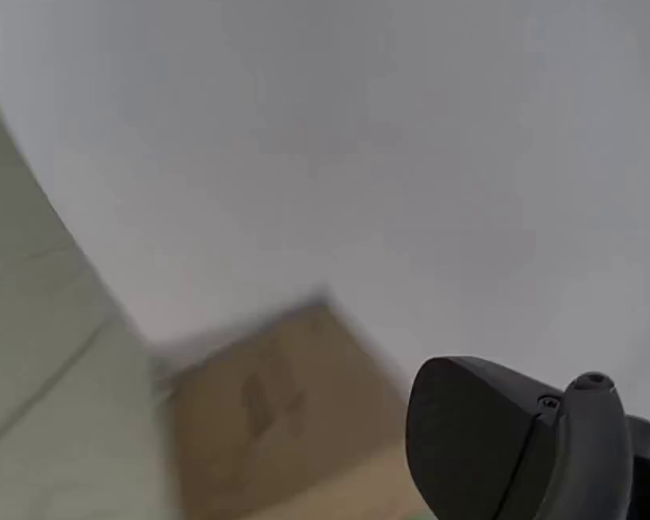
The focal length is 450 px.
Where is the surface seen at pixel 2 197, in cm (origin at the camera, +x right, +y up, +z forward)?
(-60.8, 9.9, 70.0)

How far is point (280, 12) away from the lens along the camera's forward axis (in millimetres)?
1013

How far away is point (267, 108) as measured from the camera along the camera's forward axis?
1071 mm

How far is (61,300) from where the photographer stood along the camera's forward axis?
0.757 meters

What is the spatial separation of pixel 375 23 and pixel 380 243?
59.2cm

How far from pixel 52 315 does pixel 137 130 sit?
0.513m

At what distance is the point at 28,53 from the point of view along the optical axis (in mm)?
825

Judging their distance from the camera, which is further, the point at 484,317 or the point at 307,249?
the point at 484,317

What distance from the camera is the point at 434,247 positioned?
135.0cm

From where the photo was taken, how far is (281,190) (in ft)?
3.752

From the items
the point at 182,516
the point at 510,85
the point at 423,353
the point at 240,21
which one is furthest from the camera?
the point at 423,353

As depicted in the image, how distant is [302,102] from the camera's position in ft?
3.596

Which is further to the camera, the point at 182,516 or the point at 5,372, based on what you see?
the point at 182,516

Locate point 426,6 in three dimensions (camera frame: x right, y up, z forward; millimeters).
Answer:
(330, 668, 1138)

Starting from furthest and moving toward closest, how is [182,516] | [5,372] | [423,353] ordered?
1. [423,353]
2. [182,516]
3. [5,372]

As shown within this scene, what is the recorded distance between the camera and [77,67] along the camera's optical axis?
2.891 ft

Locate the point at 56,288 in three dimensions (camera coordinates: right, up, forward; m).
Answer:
(-0.505, -0.074, 0.765)

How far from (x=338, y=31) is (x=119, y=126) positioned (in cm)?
61.8

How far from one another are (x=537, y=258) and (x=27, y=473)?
1.538 meters

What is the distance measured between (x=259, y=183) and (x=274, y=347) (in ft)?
1.419

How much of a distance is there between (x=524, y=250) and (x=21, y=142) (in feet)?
5.069

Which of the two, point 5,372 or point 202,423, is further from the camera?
point 202,423

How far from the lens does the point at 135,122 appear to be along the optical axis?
96.9 cm
